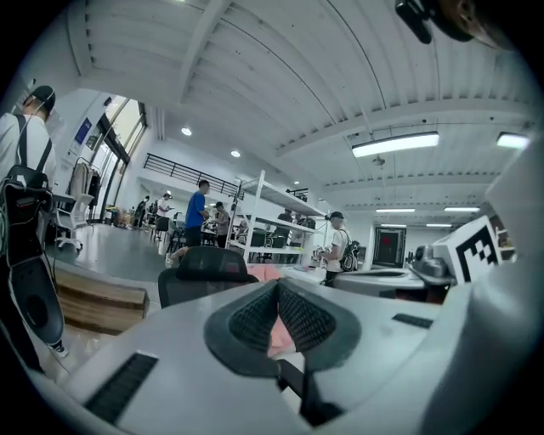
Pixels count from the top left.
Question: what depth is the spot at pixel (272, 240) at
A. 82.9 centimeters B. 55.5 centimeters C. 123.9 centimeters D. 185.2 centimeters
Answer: D.

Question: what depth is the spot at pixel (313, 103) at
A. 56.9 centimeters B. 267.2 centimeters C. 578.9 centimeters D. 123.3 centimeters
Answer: D.

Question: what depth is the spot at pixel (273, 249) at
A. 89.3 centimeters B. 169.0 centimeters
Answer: B.

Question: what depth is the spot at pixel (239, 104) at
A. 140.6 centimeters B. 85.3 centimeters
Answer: A.

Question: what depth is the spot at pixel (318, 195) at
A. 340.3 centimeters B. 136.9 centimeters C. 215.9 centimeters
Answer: A.

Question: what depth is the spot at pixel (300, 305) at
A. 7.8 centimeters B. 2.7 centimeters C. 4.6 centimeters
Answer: A.

